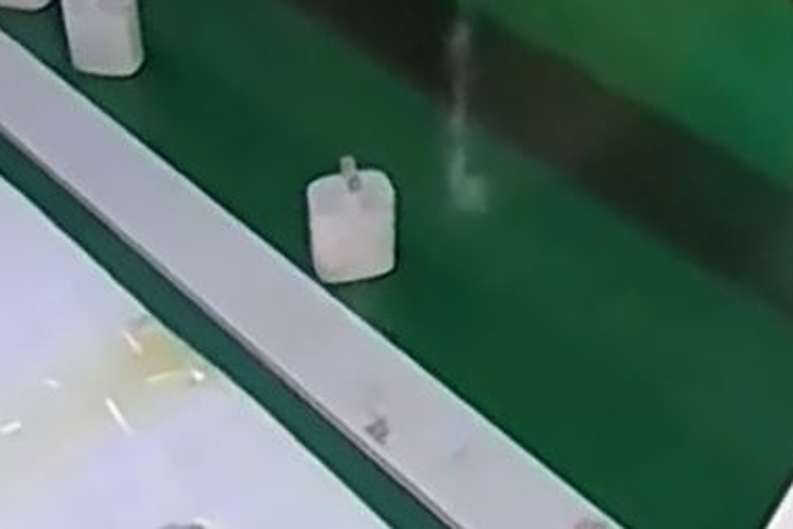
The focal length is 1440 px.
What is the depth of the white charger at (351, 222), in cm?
71.2
